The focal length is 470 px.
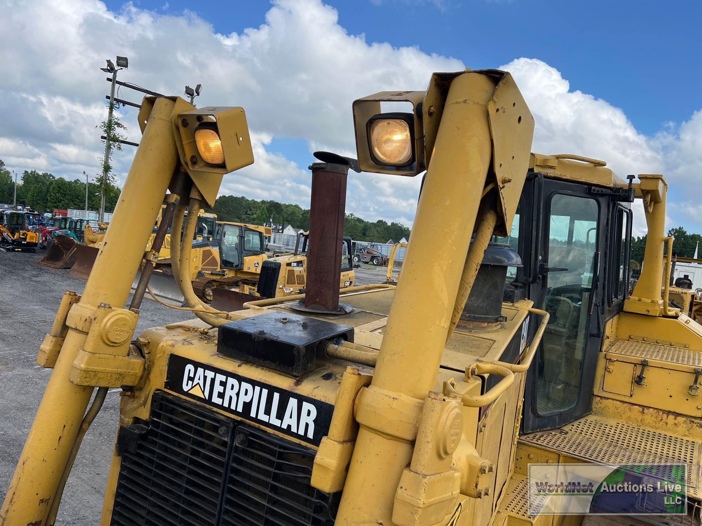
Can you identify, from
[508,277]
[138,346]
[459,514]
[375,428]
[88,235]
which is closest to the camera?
[375,428]

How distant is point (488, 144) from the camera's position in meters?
1.49

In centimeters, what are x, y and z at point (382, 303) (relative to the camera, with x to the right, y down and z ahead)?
(22, 29, 341)

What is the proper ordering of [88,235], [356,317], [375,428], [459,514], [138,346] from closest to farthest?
[375,428] < [459,514] < [138,346] < [356,317] < [88,235]

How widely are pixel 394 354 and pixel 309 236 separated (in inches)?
54.9

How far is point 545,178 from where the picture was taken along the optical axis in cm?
329

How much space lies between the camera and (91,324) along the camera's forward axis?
201cm

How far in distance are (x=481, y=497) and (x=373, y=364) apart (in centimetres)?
55

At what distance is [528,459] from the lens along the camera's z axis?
10.5 ft

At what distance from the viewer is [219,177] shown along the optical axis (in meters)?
2.43

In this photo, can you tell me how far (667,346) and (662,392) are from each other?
0.97 metres

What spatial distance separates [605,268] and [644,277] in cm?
125

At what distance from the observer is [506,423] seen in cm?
258

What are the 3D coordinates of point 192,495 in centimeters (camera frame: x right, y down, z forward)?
(-64, 94, 191)

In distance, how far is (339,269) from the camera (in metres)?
2.83

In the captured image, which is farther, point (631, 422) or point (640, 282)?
point (640, 282)

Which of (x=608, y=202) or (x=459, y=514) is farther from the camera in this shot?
(x=608, y=202)

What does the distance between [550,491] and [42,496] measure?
2866 millimetres

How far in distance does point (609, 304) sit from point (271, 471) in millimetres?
3395

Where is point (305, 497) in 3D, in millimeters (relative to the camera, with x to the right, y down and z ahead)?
(-160, 818, 1653)

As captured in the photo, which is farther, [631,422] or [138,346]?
[631,422]

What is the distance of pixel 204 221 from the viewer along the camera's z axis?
1836 centimetres

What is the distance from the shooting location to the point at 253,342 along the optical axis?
1.89m
